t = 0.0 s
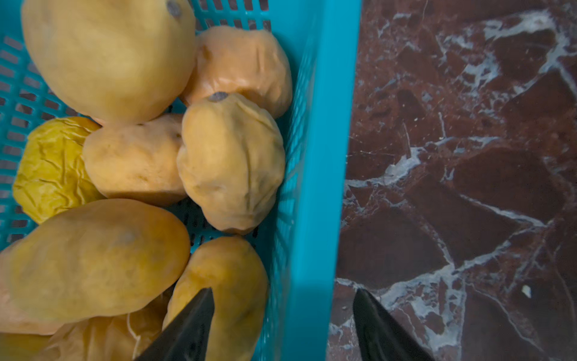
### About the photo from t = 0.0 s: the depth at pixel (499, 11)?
It's 170mm away.

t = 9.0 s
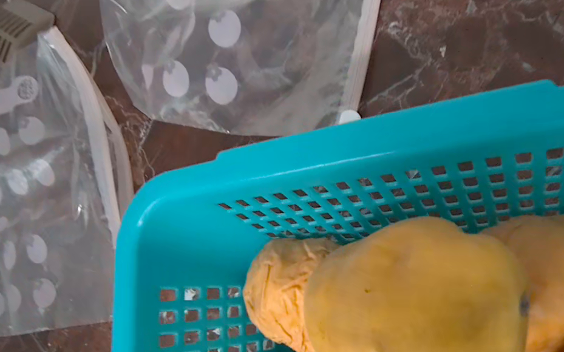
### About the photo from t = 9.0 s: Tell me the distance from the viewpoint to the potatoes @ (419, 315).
129mm or so.

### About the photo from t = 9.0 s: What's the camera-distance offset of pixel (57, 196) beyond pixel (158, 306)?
Around 203mm, I think.

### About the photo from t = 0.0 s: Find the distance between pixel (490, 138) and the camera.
160mm, roughly.

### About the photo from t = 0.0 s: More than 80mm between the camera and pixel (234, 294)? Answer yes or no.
yes

